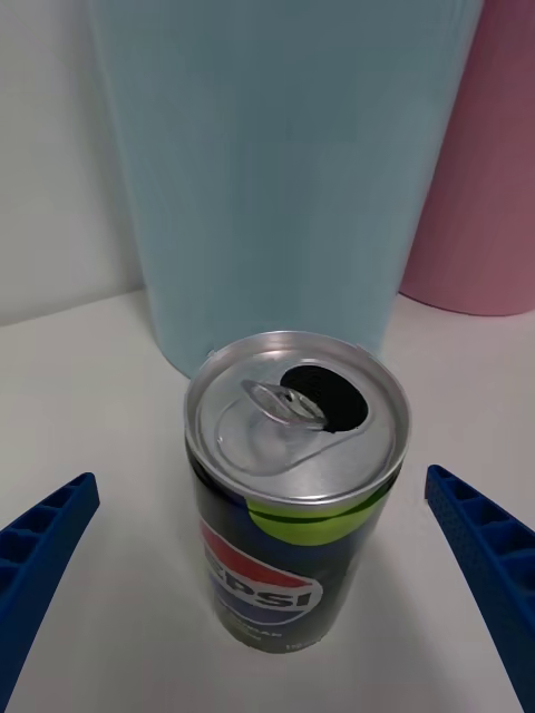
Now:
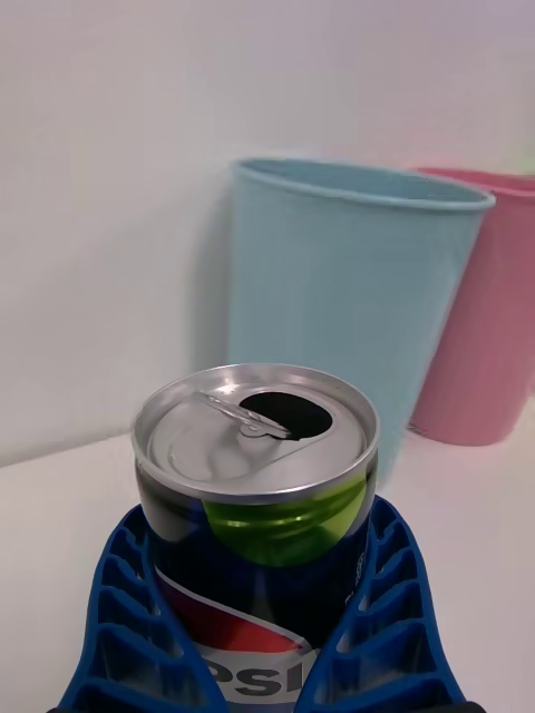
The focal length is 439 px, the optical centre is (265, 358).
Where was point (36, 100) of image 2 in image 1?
out of view
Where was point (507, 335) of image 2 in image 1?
out of view
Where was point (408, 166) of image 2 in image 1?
out of view
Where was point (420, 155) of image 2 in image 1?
out of view
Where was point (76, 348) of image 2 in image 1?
out of view
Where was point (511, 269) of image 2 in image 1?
out of view
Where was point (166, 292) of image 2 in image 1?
[35, 100]
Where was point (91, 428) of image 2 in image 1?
out of view
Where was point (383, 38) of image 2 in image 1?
out of view
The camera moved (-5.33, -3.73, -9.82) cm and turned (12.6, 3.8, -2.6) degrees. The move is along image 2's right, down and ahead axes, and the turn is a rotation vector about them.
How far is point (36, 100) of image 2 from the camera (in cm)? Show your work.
Same point in image 1: out of view, so can't triangulate
Depth by eye ≈ 24.8 cm
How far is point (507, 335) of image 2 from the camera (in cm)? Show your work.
Same point in image 1: out of view, so can't triangulate
Depth by eye ≈ 34.8 cm
